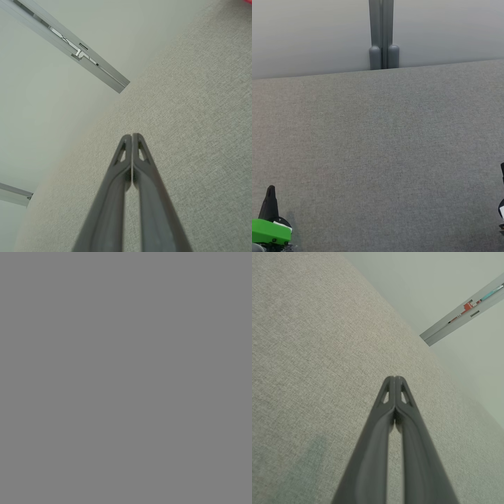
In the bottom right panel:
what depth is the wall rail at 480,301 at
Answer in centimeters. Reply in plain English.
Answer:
The wall rail at 480,301 has a depth from the camera of 59.9 cm.
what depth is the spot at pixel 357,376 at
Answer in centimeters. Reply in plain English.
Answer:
The estimated depth of the spot at pixel 357,376 from the camera is 21.3 cm.
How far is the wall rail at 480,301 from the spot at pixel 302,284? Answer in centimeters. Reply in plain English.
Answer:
The estimated distance from the spot at pixel 302,284 to the wall rail at 480,301 is 63.9 cm.
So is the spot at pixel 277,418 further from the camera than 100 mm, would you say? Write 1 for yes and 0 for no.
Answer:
1
